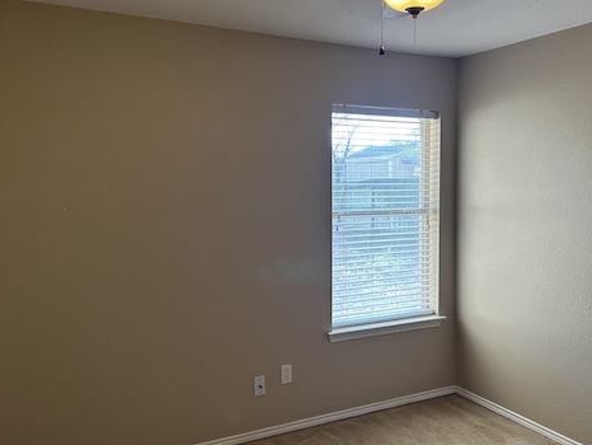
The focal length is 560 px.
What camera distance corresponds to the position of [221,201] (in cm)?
317

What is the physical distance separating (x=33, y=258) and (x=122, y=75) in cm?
102

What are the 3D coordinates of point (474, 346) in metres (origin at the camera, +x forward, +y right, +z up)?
(3.83, 1.24, -0.86)

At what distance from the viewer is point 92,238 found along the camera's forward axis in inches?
115

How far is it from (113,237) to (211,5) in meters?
1.27

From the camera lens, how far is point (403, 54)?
366 cm

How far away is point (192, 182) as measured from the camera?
3.10m

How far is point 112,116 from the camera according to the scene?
2911mm

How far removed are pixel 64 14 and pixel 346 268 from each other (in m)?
2.14

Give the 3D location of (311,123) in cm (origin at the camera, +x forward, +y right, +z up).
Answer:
(339, 10, 60)

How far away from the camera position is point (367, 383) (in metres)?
3.67

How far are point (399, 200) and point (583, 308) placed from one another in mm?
1322

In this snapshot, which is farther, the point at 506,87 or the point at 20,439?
the point at 506,87

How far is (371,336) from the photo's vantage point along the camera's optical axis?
3647 millimetres

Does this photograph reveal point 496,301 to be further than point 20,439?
Yes

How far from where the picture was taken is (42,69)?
9.07ft

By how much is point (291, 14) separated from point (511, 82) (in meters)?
1.52

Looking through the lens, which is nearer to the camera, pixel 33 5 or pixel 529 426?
pixel 33 5

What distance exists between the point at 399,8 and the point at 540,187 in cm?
204

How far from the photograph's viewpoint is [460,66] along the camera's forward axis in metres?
3.82

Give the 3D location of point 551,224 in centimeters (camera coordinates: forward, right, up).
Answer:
(319, 151, -1)
